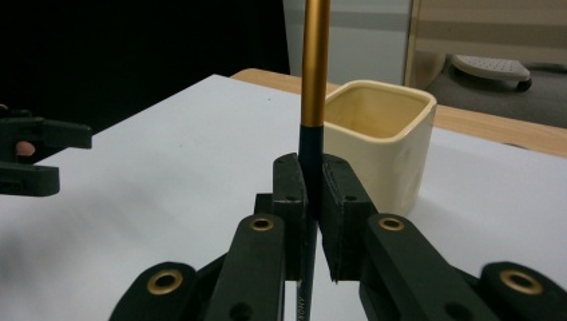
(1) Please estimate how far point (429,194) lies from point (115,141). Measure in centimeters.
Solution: around 46 centimeters
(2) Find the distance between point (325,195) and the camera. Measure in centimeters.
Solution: around 9 centimeters
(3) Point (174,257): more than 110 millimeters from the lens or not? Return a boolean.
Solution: true
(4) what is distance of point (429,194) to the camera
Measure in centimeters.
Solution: around 29 centimeters
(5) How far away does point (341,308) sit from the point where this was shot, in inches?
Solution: around 8 inches
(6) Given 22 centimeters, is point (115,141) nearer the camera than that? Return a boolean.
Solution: false
